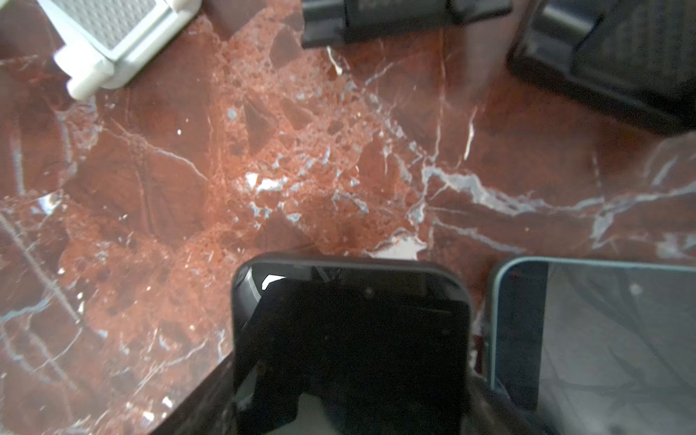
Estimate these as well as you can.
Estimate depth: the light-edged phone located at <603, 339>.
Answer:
84 millimeters
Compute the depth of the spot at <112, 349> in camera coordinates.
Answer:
116 millimeters
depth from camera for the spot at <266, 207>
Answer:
109 millimeters
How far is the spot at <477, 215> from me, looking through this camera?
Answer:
98 millimeters
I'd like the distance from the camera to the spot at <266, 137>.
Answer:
110 millimeters
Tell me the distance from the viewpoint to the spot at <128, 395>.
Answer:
113 millimeters
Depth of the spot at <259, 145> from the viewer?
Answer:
110 millimeters
